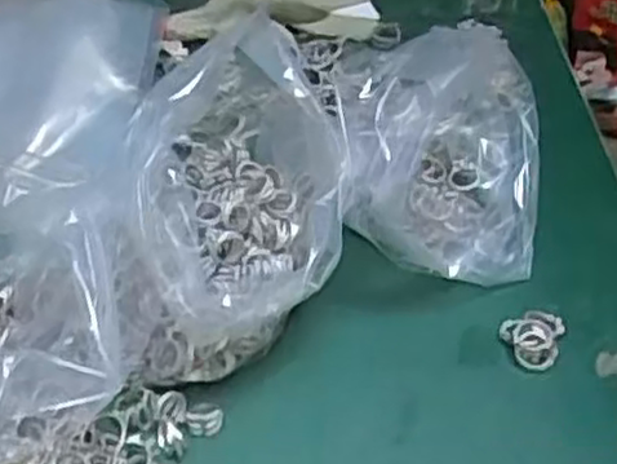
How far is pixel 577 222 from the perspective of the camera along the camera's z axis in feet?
1.783

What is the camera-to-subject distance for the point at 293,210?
49.2 centimetres

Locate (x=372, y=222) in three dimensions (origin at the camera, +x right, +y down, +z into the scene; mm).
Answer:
(33, -5, 463)

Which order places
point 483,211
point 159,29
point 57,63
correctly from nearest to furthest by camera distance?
1. point 483,211
2. point 57,63
3. point 159,29

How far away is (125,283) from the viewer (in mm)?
493

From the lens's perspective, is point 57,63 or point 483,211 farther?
point 57,63

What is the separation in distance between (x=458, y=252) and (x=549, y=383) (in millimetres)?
93

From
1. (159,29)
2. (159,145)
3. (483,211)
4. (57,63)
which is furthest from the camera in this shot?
(159,29)

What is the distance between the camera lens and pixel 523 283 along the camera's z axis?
0.512 m

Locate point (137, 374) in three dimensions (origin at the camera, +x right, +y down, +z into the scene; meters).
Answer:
(-0.087, 0.071, 0.479)

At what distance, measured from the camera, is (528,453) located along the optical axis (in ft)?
1.453

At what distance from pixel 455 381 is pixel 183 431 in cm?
13.8

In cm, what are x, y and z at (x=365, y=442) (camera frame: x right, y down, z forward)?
(2.8, 10.0, 45.1)

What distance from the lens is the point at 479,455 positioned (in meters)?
0.444

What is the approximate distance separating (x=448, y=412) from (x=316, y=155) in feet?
0.657

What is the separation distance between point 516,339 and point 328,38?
1.128 ft

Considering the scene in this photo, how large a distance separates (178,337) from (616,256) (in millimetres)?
255

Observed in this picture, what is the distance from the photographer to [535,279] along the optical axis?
1.686 ft

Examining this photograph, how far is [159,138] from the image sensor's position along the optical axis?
0.462 meters

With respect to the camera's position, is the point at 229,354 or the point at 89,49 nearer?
the point at 229,354

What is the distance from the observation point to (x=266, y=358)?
48.9cm

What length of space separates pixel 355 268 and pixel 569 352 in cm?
12.6
